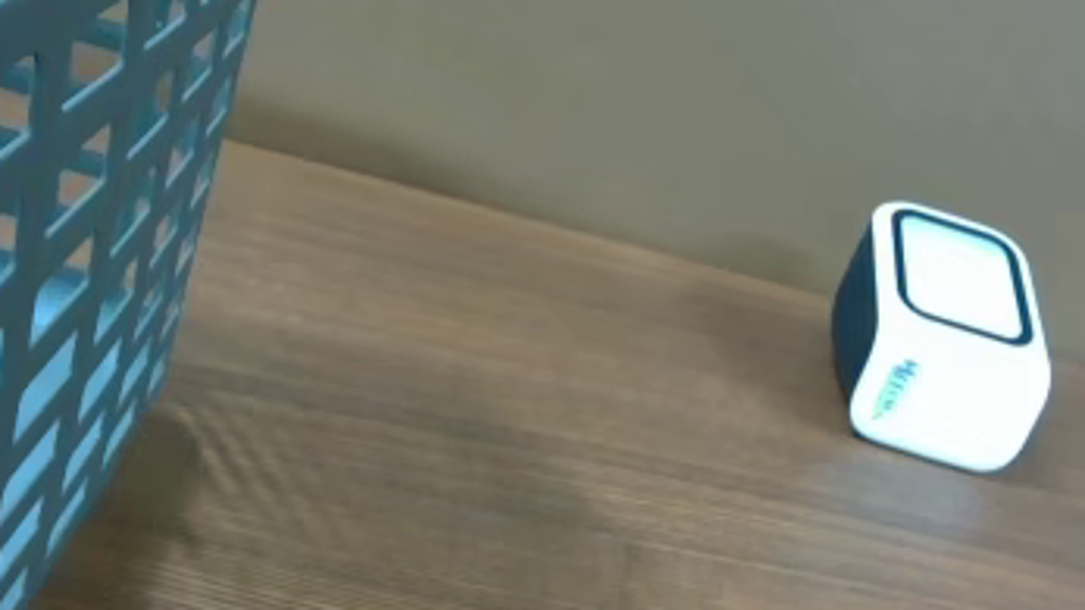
To grasp the scanner, the gripper must open about 11 cm.
